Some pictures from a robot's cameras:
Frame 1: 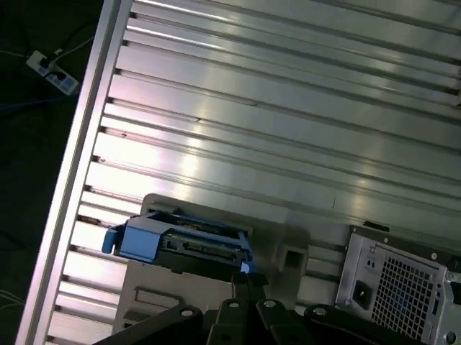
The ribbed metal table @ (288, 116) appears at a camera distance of 37.7 cm.
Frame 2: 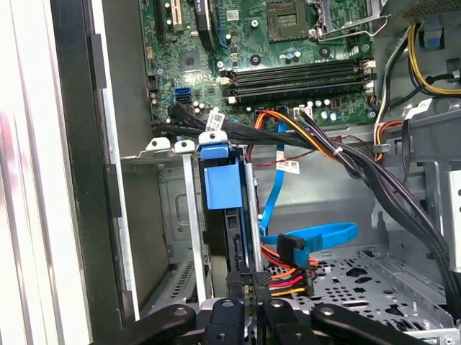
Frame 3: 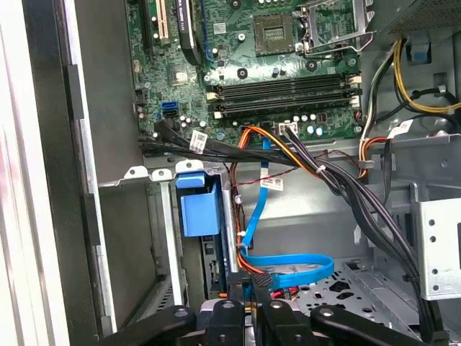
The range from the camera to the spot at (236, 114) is 30.4 cm.
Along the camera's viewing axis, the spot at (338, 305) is 25.6 cm out.
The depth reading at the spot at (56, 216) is 16.6 cm.
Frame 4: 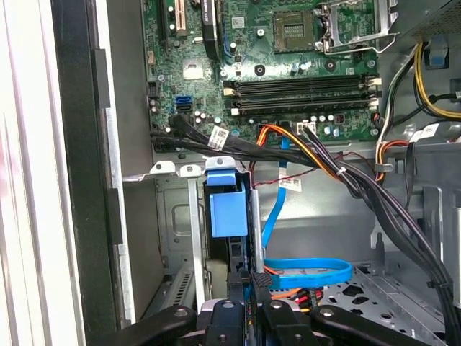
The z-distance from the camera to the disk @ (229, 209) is 17.0 cm.
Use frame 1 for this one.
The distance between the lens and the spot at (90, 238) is 36.9 cm.
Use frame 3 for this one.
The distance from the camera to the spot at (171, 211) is 18.5 cm.
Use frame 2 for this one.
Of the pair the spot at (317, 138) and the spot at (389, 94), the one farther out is the spot at (389, 94).
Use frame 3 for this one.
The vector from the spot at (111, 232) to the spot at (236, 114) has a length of 16.8 cm.
